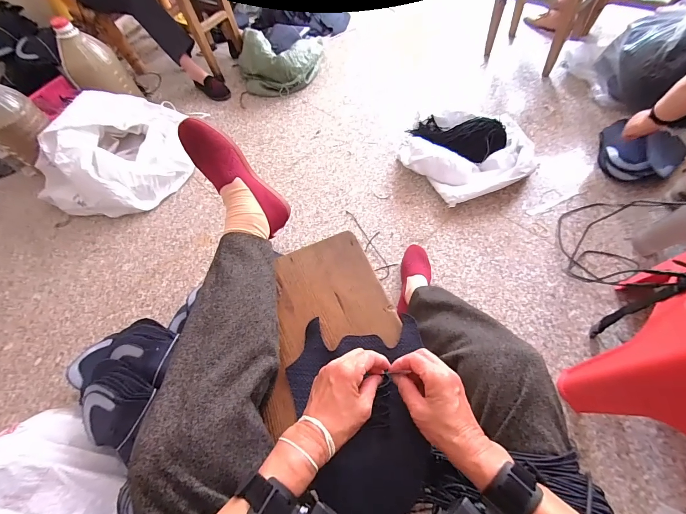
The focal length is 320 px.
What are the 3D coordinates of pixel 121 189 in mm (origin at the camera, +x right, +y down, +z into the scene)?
(-766, -233, 1102)

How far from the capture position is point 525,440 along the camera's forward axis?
403mm

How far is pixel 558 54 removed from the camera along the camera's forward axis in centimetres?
124.7

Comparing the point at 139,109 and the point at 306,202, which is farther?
the point at 139,109

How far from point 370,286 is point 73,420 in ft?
2.57

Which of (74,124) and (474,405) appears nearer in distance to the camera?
(474,405)

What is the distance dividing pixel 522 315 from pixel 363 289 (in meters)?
0.59

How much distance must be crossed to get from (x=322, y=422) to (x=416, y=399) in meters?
0.11

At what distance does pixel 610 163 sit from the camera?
1.06 m

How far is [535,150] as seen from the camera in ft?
3.77

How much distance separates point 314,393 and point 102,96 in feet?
4.60

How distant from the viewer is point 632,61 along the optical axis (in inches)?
42.20

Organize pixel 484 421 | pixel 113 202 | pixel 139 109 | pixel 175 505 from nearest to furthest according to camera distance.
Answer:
pixel 175 505
pixel 484 421
pixel 113 202
pixel 139 109

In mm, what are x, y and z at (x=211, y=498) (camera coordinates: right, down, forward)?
(-129, 238, 313)

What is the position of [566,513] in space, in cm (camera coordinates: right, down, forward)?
(19.4, 22.3, 27.5)

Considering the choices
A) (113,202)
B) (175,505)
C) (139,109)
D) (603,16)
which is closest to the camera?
(175,505)

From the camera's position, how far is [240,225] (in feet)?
1.75

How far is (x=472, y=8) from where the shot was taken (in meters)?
1.64

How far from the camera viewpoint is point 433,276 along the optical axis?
3.091 feet

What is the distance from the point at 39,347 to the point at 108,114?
83.4 cm

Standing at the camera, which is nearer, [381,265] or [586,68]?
[381,265]

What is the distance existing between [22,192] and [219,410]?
142.4cm

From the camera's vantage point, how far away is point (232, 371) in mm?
379
